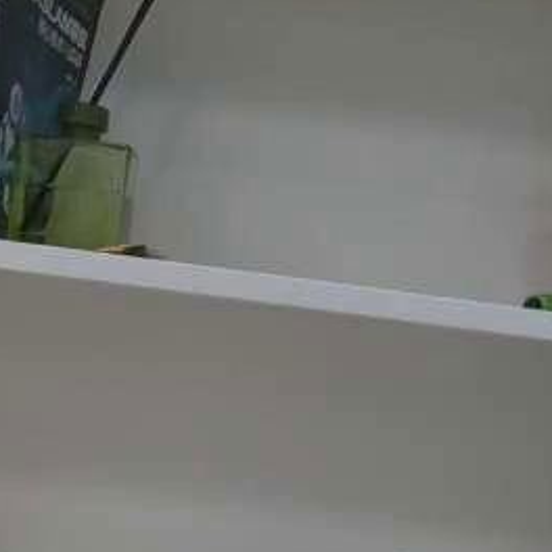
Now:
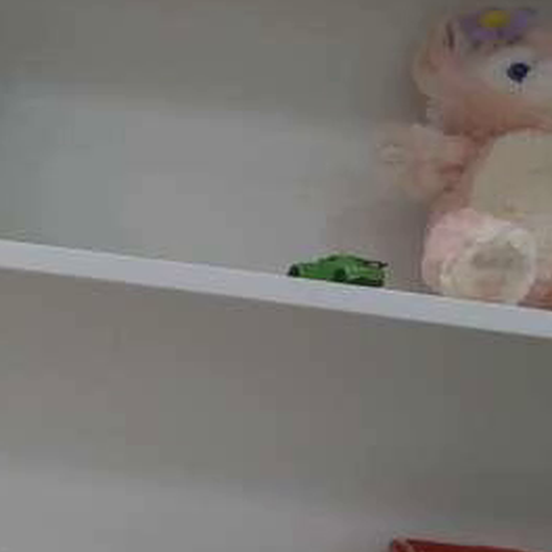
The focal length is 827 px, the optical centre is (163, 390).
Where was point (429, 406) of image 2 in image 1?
out of view
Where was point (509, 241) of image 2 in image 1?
out of view
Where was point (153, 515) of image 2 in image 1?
out of view
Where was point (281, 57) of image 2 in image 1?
[479, 72]
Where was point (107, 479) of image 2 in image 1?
[286, 515]
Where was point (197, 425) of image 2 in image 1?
[382, 458]
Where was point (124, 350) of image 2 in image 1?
[306, 379]
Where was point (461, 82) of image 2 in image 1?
out of view
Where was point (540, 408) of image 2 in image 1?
out of view
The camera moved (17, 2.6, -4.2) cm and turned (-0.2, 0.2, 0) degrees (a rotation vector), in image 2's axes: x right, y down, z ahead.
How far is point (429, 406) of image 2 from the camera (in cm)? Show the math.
Same point in image 1: out of view, so can't triangulate
Depth ≈ 81.8 cm
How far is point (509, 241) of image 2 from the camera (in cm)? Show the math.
Same point in image 1: out of view, so can't triangulate
Depth ≈ 58.3 cm
